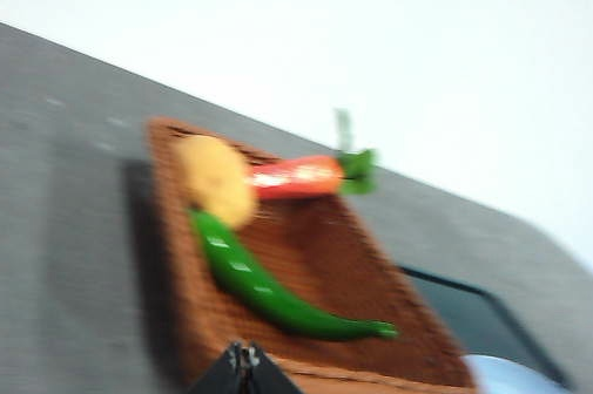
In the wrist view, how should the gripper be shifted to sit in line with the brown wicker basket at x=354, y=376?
right: 53 millimetres; down: 73 millimetres

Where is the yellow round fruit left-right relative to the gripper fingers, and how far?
left: 19 millimetres

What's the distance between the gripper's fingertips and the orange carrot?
roughly 346 millimetres

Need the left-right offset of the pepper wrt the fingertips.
right: 14 millimetres

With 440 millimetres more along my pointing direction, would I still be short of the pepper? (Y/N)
N

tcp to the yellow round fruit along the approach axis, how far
roughly 264 millimetres

